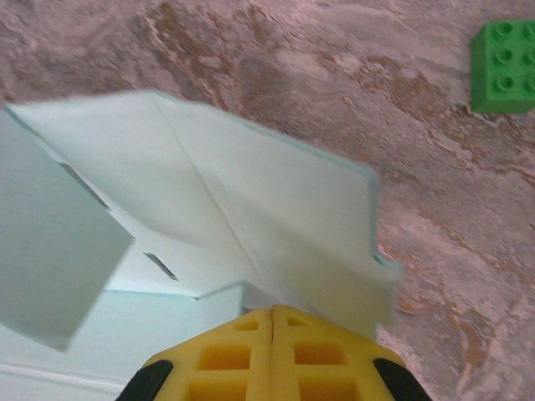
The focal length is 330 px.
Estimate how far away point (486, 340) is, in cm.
18.2
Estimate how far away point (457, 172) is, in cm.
19.7
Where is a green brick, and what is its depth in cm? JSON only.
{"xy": [503, 67], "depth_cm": 18.2}
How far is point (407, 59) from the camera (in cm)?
21.0
